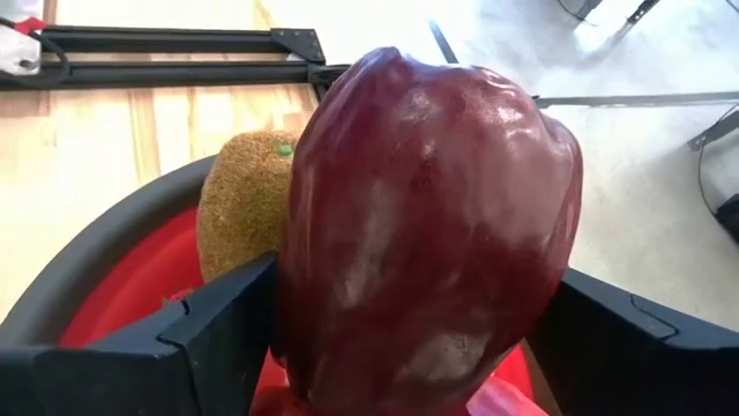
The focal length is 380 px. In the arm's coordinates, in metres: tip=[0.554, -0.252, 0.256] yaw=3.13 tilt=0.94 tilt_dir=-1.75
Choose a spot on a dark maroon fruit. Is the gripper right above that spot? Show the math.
Dark maroon fruit: pixel (427, 220)
Where the gripper would land: (403, 270)
Gap right in the image ≈ -0.010 m, after correcting for the viewing angle (in raw pixels, the point is right of the landing spot)
Gap up in the image ≈ -0.008 m, after correcting for the viewing angle (in raw pixels, the point is above the landing spot)
Image right, in the arm's axes = (cos(yaw), sin(yaw)) = (cos(3.13), sin(3.13)) = (-1.000, 0.012)
Image up, in the arm's axes = (-sin(yaw), cos(yaw)) = (-0.012, -1.000)
Move = gap right × image right + gap up × image up = -0.010 × (-1.000, 0.012) + (-0.008) × (-0.012, -1.000) = (0.010, 0.008) m
Goal = tip + move = (0.554, -0.252) + (0.010, 0.008) = (0.564, -0.244) m
Length of the move = √(0.010² + 0.008²) = 0.013 m
Lined up (within 0.02 m)? 0.013 < 0.02, so yes
